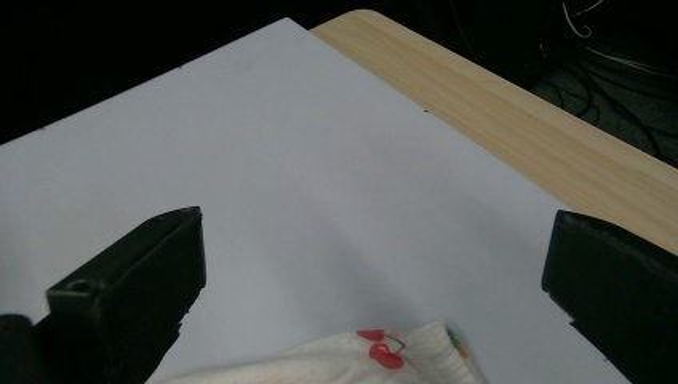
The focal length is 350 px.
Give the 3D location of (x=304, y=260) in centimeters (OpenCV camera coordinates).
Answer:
(-1.9, 3.9, 19.9)

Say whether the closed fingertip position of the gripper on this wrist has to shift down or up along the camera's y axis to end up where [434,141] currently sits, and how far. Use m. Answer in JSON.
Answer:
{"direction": "up", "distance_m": 0.042}

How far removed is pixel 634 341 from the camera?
2.66 inches

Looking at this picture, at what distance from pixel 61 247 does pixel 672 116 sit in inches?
60.35

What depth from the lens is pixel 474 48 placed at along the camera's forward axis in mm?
1172

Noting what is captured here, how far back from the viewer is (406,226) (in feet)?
0.671

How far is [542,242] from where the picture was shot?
190mm

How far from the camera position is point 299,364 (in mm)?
161

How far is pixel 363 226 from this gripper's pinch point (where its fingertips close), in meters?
0.096

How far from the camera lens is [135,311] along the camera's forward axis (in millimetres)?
61

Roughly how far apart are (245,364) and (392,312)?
0.076m

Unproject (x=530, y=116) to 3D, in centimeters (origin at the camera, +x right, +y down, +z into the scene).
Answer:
(15.4, -6.1, 27.7)

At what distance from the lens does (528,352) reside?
6.24 inches

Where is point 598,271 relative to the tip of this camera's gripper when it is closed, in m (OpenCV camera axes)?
(0.047, 0.011, -0.038)

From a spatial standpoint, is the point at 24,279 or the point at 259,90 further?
the point at 259,90

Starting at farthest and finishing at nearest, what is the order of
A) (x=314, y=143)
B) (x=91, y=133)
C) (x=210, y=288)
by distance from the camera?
1. (x=91, y=133)
2. (x=314, y=143)
3. (x=210, y=288)

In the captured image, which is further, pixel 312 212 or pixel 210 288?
pixel 312 212

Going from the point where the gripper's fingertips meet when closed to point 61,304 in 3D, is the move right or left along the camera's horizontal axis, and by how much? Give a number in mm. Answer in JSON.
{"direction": "left", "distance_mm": 51}

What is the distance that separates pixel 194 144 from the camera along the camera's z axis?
0.266 m

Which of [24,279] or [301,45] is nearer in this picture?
[24,279]

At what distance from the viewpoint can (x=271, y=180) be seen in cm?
23.7

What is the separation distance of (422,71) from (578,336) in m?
0.246

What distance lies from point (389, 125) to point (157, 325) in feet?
0.707

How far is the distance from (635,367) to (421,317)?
4.34 inches

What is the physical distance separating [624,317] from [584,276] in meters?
0.011

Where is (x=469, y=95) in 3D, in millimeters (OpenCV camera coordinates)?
(113, -83, 299)

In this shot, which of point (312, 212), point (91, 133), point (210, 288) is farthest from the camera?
point (91, 133)
